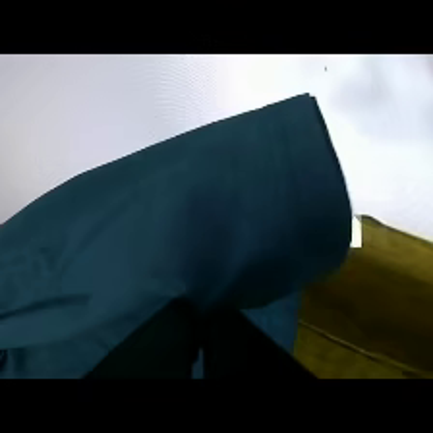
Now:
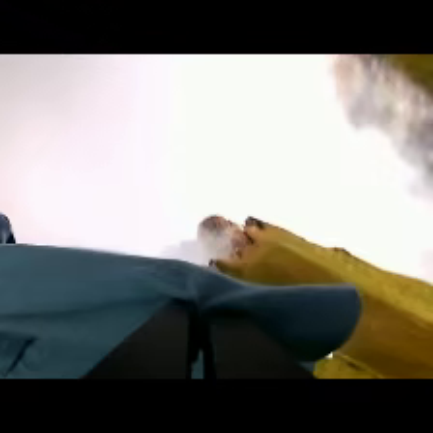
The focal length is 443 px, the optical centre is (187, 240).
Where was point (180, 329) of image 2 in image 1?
on the gripper
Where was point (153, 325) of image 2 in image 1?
on the gripper
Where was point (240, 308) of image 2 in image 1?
moved
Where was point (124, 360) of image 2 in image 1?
on the gripper
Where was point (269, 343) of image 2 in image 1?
on the gripper
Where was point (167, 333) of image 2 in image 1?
on the gripper
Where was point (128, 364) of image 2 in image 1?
on the gripper
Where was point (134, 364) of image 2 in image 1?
on the gripper
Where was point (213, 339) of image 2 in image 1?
on the gripper
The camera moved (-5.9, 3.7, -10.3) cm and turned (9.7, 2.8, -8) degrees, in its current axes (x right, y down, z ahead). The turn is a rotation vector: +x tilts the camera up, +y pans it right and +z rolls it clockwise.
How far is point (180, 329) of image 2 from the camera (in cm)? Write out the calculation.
In image 1: it moves with the camera, so can't triangulate
Depth ~ 12.5 cm
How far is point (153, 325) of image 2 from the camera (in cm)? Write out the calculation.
In image 1: it moves with the camera, so can't triangulate
Depth ~ 12.7 cm
